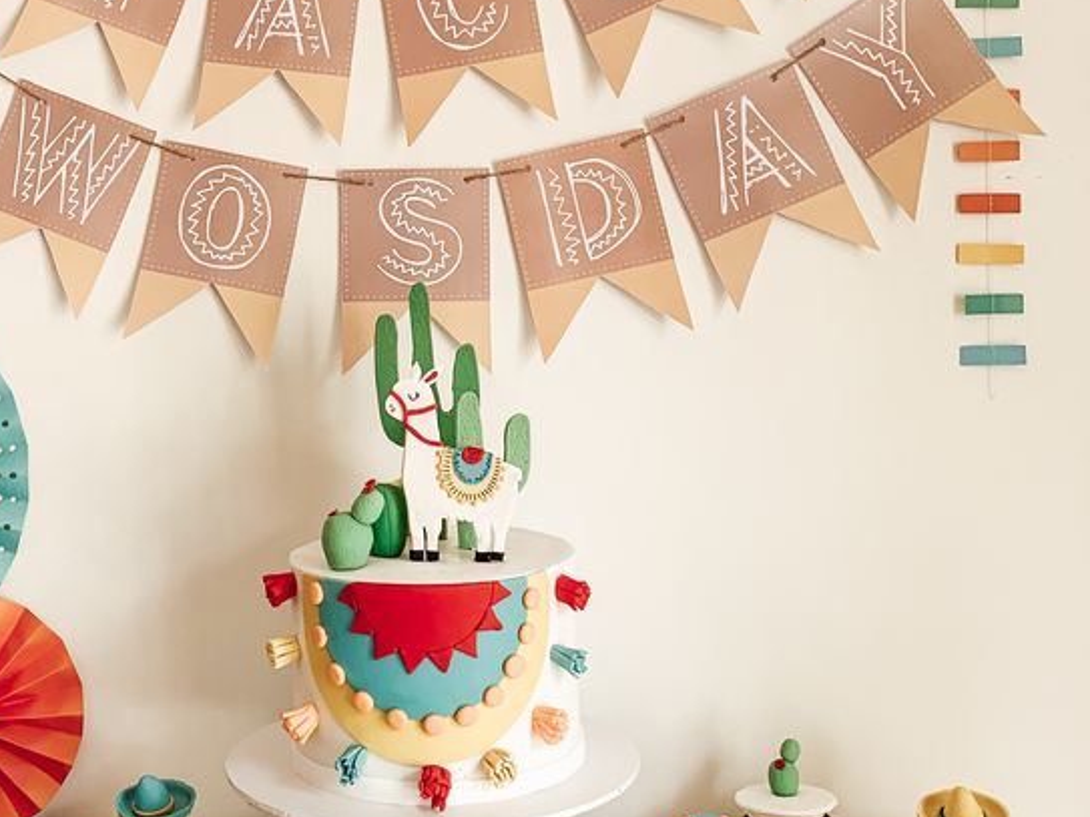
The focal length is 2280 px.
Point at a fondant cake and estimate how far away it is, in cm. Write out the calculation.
Position in the image: (430, 613)
Edge pixels: (422, 292), (430, 805)
Apparent size = √((430 − 422)² + (805 − 292)²) = 513 px
Real size ≈ 28.4 cm
Depth = focal length × real size ÷ apparent size = 2280 × 28.4 ÷ 513 = 126.2 cm
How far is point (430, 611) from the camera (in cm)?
123.2
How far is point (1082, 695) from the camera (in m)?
1.43
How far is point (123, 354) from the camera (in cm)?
147.4
